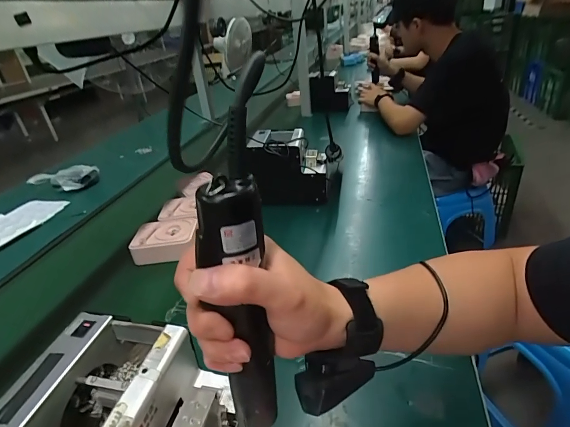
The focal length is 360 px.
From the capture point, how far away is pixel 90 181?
1.075m

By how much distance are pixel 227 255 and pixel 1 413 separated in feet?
0.804

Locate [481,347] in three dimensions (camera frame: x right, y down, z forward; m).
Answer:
(0.182, 0.124, 0.331)

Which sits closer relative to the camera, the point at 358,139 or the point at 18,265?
the point at 18,265

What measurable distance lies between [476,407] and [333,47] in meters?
2.697

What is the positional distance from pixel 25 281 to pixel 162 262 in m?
0.290

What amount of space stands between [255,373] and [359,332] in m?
0.084

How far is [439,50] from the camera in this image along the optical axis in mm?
1419

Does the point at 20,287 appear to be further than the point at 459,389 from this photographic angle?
Yes

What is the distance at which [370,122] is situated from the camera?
136.5 centimetres

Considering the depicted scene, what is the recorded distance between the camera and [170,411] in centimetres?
34.5

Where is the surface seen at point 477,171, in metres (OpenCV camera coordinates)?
(0.708, -0.157, 1.314)

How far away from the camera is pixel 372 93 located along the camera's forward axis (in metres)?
1.396

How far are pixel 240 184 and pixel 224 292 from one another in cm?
6.1

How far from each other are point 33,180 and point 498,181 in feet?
5.998

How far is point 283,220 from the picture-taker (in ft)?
2.789

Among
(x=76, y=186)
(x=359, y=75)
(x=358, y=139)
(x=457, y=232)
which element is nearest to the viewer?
(x=76, y=186)

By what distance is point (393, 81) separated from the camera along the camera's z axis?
5.406 feet

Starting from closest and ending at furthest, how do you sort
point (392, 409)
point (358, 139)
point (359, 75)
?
point (392, 409) → point (358, 139) → point (359, 75)

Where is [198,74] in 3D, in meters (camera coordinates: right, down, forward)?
(-0.354, -0.568, 1.457)

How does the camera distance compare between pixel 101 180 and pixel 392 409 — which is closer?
pixel 392 409

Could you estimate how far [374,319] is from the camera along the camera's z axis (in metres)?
0.275

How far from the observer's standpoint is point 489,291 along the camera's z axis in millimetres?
322
